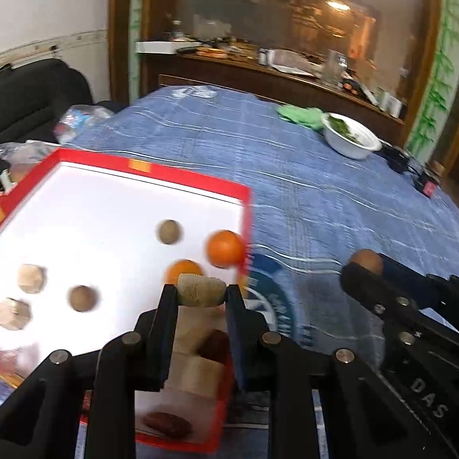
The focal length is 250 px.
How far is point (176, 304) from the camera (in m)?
0.10
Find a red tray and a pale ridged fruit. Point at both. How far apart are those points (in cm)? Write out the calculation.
Red tray: pixel (188, 180), depth ≈ 27.9 cm
Pale ridged fruit: pixel (202, 286), depth ≈ 11.4 cm
Offset across the image ≈ 8.4 cm
Depth offset = 27.9 − 11.4 = 16.5 cm
Total distance = √(offset across the image² + depth offset²) = √(8.4² + 16.5²) = 18.5 cm
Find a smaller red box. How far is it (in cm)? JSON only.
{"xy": [216, 432], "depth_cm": 11.6}
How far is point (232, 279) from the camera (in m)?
0.21
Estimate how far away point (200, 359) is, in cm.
13.9
